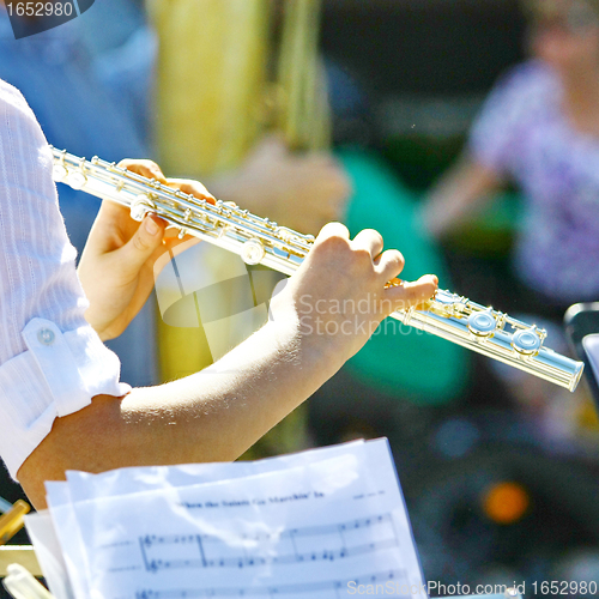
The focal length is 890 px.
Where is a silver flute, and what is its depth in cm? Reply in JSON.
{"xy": [296, 248], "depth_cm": 66.2}
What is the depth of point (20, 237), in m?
0.479
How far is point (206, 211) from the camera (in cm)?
66.8
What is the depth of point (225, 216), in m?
0.673
